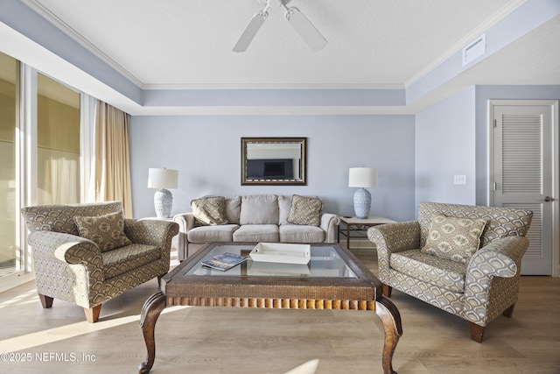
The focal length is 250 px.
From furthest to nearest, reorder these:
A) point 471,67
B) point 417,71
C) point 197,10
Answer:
1. point 417,71
2. point 471,67
3. point 197,10

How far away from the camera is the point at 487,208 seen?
2121 millimetres

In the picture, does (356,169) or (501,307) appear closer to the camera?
(501,307)

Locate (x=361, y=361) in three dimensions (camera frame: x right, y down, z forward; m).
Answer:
(0.48, 1.03, 1.46)

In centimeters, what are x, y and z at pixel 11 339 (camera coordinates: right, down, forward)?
(-179, 101, 165)

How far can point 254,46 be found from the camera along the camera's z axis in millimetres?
2502

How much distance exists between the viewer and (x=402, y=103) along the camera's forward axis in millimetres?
3447

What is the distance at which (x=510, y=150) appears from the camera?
8.86 feet

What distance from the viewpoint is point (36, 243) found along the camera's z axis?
190 cm

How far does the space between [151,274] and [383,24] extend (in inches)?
119

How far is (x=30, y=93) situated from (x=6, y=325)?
7.30 ft

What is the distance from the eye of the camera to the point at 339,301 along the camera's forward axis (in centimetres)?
130

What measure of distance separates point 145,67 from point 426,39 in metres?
3.06

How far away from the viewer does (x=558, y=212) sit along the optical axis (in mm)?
2678

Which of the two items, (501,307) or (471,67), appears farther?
(471,67)

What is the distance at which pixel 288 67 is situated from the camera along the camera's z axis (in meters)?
2.93

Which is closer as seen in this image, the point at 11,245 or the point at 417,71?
the point at 11,245

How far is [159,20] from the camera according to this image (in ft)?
6.87

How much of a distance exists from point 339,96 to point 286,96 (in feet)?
2.41

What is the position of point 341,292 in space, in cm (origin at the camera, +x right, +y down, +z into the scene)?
(32, 55, 129)

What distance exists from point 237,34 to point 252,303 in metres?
2.29

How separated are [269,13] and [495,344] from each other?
2.91 metres

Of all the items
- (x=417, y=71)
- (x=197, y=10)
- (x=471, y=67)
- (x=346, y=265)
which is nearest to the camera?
(x=346, y=265)
